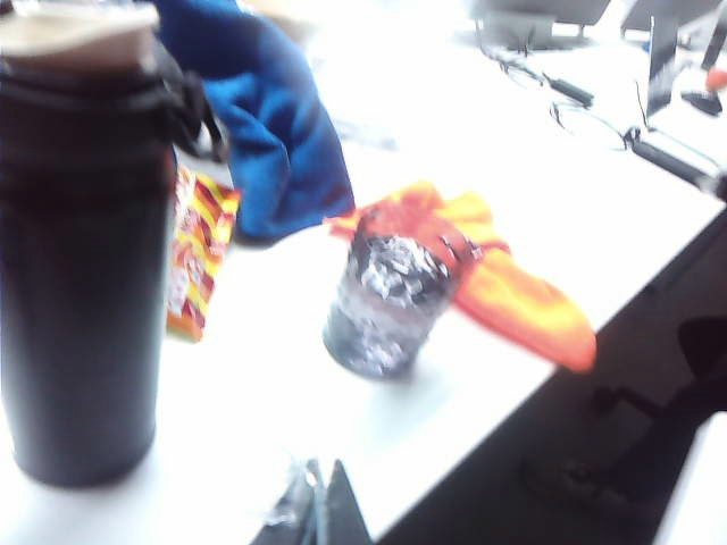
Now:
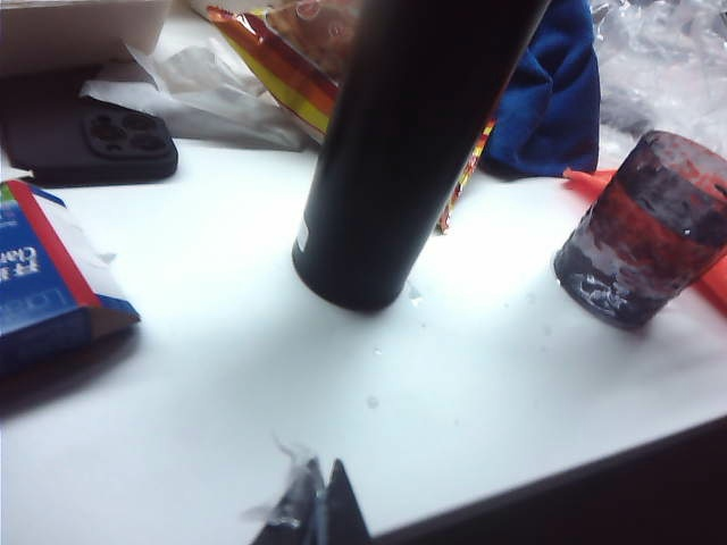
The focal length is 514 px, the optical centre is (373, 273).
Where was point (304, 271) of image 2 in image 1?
[36, 471]
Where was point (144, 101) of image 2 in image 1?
out of view
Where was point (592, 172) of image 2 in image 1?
[350, 213]
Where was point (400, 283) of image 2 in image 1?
[151, 440]
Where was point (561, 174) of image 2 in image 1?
[322, 222]
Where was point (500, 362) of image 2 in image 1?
[275, 477]
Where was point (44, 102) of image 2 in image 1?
out of view
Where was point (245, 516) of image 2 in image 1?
out of view
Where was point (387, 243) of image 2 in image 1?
[111, 428]
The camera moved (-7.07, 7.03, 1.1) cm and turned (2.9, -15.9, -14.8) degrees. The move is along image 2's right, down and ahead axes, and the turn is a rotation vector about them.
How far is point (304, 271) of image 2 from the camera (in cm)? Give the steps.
Same point in image 1: (36, 471)
Lens distortion: small
Corrected for the turn = (36, 471) rotated by (-2.9, 15.9, 14.8) degrees = (172, 407)
Parallax in y = 407 - 271 = 136 px
Pixels from centre = 407 - 273 = 134 px
Depth = (focal length · move down - pixels from centre · move ahead) / parallax = (514 · 7.03 - 134 · 1.1) / 136 = (3613.42 - 147.4) / 136 = 3466.02 / 136 = 25.5 cm
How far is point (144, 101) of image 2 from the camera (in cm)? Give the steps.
Same point in image 1: out of view, so can't triangulate
Depth ≈ 30.5 cm
